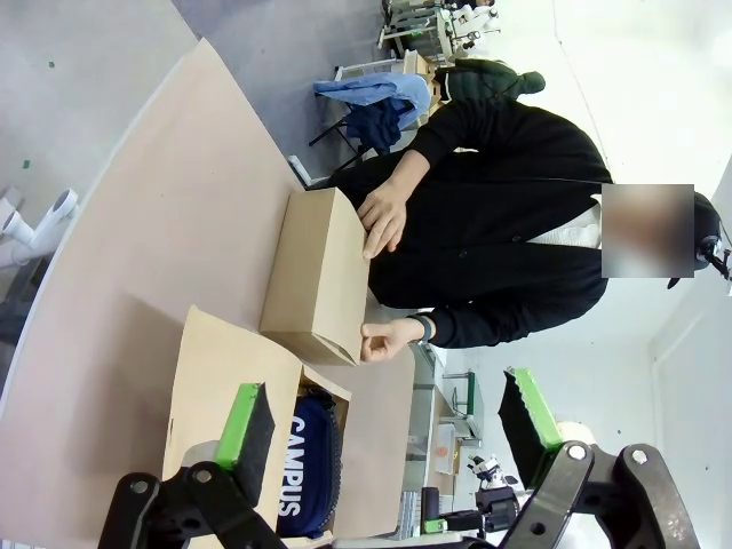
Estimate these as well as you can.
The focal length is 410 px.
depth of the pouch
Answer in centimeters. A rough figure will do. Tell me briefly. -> Roughly 55 cm from the viewpoint.
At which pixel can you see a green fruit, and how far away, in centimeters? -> The camera can't see the green fruit from here.
